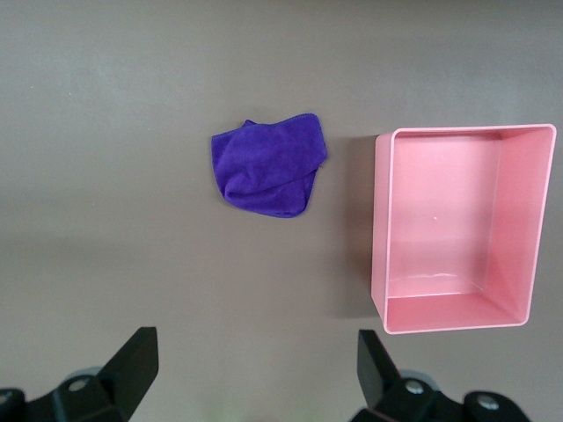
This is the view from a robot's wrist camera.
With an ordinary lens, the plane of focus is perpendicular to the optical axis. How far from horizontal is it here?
13 degrees
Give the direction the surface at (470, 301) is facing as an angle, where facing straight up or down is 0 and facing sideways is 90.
84 degrees
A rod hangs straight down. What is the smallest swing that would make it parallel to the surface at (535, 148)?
2 degrees
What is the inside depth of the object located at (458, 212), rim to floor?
93 mm
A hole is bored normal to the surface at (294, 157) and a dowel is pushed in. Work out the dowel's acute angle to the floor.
83 degrees
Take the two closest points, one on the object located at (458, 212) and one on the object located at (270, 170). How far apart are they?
78 mm
